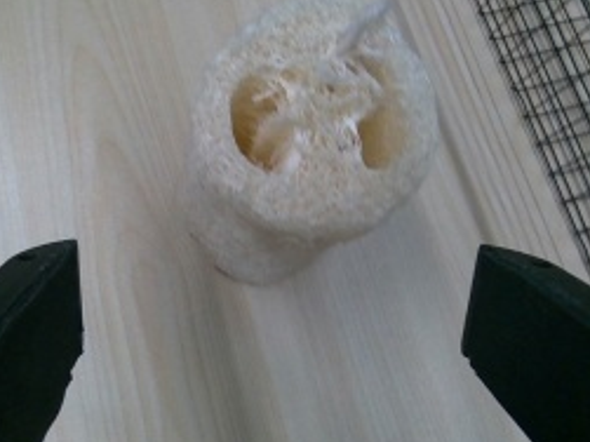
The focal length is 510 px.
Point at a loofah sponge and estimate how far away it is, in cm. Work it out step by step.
Pixel: (311, 137)
Edge pixels: (244, 33), (355, 235)
Size in pixels = √((355 - 244)² + (235 - 33)²) = 230 px
Actual size ≈ 5.8 cm
Distance from the camera = focal length × actual size / size in pixels = 510 × 5.8 / 230 = 12.9 cm
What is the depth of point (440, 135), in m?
0.216
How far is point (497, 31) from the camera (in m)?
0.230
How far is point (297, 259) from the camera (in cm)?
17.6
